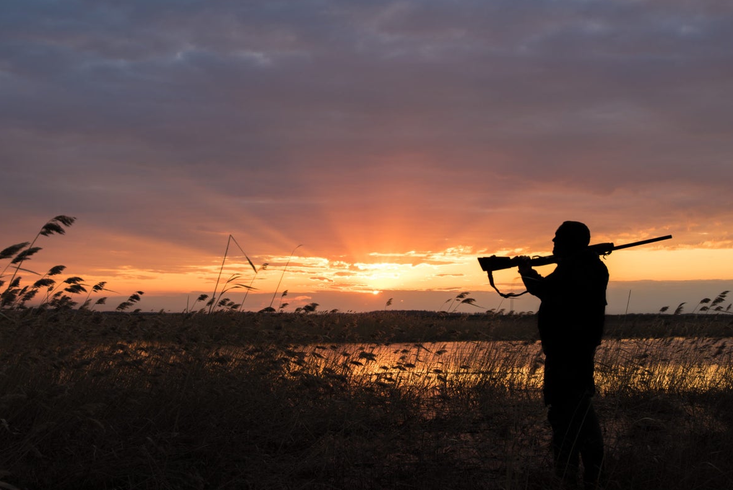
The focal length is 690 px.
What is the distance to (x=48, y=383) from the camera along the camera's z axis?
276 inches

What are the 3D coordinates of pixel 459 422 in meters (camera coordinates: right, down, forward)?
(1.07, 2.07, 8.38)

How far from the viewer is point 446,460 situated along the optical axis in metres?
6.78

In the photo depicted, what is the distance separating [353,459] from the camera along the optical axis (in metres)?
6.64

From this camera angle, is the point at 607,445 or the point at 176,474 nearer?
the point at 176,474

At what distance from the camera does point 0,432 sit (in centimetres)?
603

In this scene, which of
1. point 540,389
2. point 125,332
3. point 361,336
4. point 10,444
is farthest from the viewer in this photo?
point 361,336

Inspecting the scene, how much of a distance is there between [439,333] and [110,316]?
6027 mm

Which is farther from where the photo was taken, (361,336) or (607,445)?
(361,336)

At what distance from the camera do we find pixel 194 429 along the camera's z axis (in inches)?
274

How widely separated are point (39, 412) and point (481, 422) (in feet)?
16.5

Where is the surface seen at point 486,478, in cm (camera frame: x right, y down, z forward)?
(105, 204, 631)

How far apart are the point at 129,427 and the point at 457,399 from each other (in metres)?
4.60

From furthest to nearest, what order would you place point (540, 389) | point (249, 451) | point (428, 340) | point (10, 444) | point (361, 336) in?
point (428, 340) > point (361, 336) > point (540, 389) > point (249, 451) > point (10, 444)

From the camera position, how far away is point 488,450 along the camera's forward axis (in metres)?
7.36

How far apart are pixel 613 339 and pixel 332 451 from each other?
837 cm

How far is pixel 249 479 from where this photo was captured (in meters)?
5.89

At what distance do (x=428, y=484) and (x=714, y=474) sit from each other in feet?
7.65

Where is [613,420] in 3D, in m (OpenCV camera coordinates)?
(3.06, 2.17, 8.99)

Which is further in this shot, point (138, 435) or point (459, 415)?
point (459, 415)

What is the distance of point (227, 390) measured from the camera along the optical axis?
7.57m

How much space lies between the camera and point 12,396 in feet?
15.9

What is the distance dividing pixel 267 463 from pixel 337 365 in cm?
338
